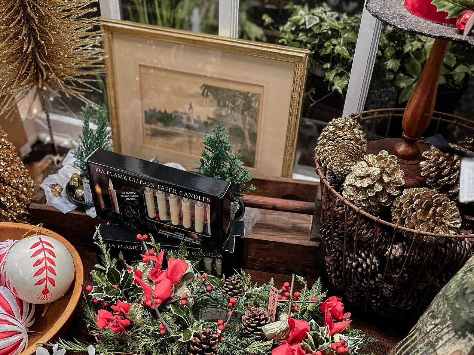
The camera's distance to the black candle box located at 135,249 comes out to 104.3 cm.
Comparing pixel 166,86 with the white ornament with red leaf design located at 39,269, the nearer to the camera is the white ornament with red leaf design located at 39,269.
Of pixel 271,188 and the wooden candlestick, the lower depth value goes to the wooden candlestick.
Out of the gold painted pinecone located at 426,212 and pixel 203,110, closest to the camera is the gold painted pinecone located at 426,212.
